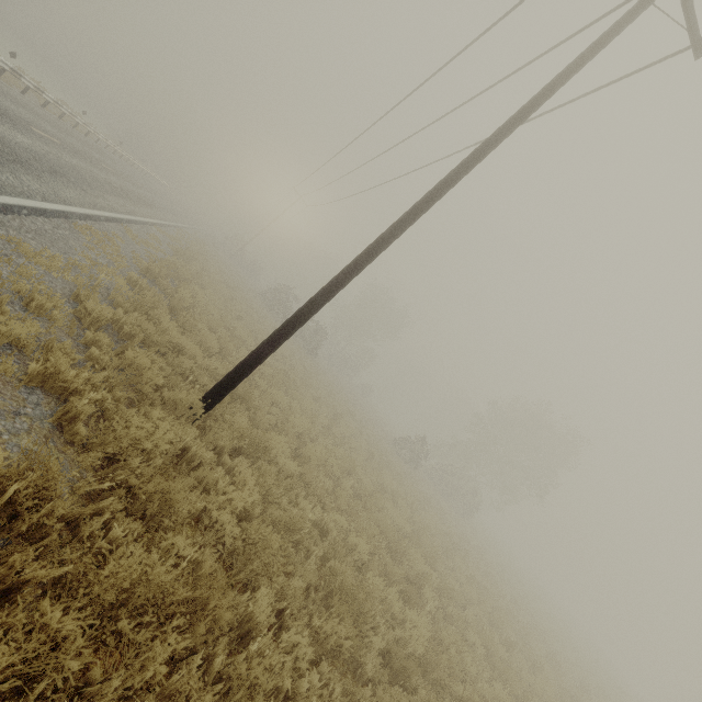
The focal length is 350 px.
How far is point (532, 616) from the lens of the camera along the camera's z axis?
19.3 meters

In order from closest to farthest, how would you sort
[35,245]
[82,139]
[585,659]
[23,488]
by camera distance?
[23,488], [35,245], [82,139], [585,659]

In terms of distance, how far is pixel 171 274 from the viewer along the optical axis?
12578 millimetres

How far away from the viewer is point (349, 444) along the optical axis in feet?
48.9

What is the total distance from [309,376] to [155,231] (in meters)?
11.2

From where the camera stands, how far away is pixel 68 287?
6.40 meters

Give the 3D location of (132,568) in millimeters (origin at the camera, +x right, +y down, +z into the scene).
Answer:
(-1654, 1645, 2652)

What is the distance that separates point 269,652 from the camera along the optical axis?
3.62 m

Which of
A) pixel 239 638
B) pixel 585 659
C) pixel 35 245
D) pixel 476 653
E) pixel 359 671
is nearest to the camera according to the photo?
pixel 239 638

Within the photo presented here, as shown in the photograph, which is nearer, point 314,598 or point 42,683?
point 42,683

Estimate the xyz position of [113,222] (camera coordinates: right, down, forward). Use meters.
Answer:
(-8.47, -4.60, 12.52)

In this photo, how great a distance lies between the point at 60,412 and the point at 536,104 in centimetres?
858

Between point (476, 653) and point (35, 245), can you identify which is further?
point (476, 653)

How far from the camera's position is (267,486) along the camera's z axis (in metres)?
6.16

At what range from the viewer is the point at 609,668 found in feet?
111

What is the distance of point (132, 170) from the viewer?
102 feet

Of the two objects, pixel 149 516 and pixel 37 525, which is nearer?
pixel 37 525

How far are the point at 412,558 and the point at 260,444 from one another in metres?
5.78

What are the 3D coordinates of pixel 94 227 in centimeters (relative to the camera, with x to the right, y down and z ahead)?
(-756, -364, 1037)

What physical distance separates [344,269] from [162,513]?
4.43 meters

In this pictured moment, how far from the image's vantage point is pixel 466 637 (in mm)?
8820
